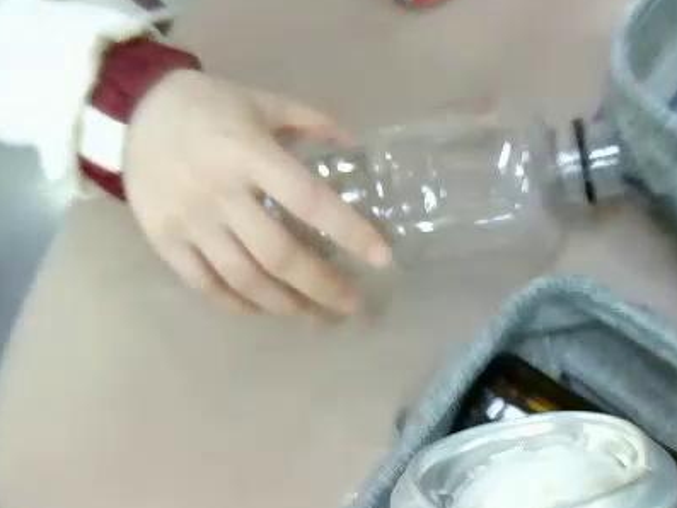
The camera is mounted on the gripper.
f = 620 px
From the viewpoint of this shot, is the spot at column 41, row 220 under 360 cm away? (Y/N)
Y
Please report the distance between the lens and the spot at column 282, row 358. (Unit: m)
About 0.383 m
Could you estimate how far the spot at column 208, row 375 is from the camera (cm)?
About 40.5 cm
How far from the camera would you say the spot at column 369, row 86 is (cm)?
About 39.2 cm
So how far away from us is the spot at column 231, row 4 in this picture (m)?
About 0.462 m
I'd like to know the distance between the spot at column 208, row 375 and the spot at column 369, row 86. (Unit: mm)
About 217 mm
